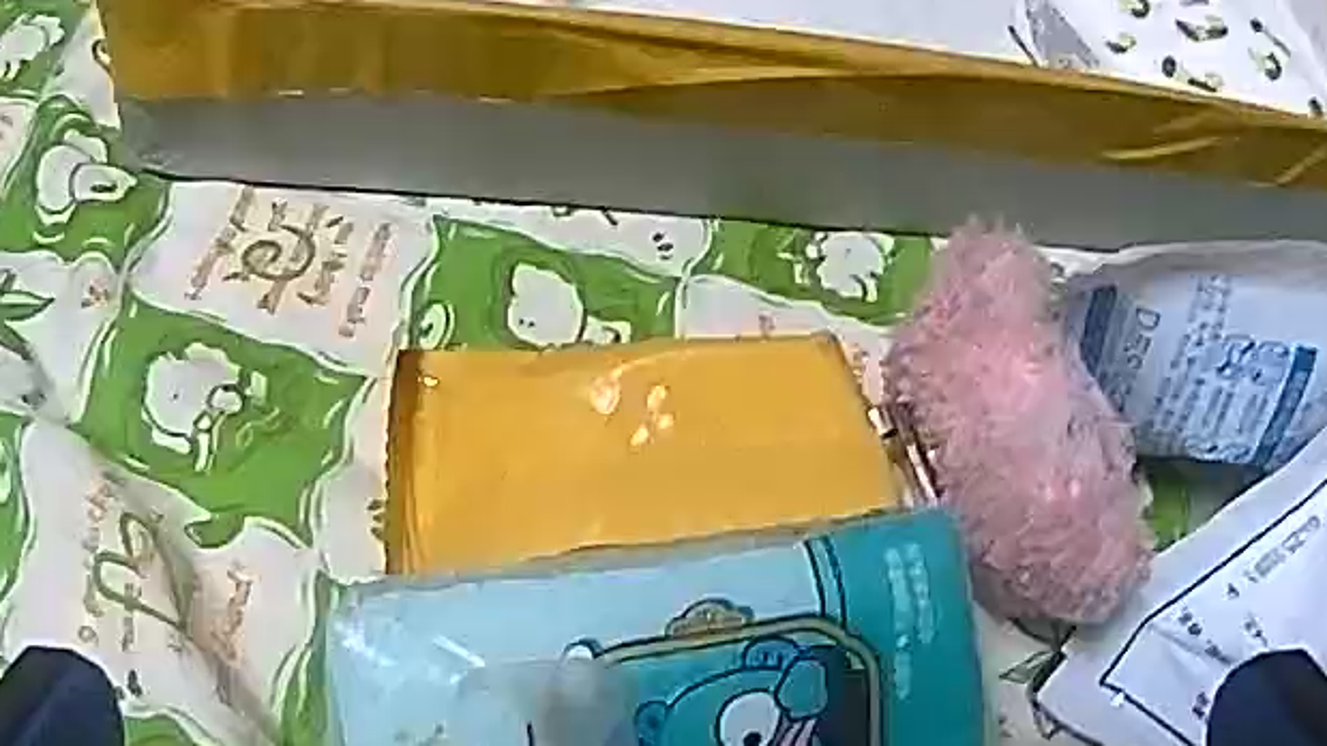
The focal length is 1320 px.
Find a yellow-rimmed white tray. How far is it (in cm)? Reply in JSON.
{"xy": [804, 91], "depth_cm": 22.0}
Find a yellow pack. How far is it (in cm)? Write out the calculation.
Pixel: (633, 434)
Opposite edges: (387, 464), (893, 442)
Apparent span = sqrt((893 - 387)^2 + (464 - 442)^2) = 506 px
Physical span ≈ 7.3 cm
Depth = focal length * physical span / apparent span = 1320 * 7.3 / 506 = 19.0 cm
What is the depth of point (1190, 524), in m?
0.21
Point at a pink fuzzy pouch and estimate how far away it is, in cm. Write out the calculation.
Pixel: (1019, 434)
Opposite edges: (937, 267), (1100, 622)
Apparent span = sqrt((1100 - 937)^2 + (622 - 267)^2) = 391 px
Physical span ≈ 5.6 cm
Depth = focal length * physical span / apparent span = 1320 * 5.6 / 391 = 18.9 cm
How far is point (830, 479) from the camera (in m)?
0.18
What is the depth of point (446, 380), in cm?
19.9
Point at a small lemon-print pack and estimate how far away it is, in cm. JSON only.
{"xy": [1158, 26], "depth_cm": 27.9}
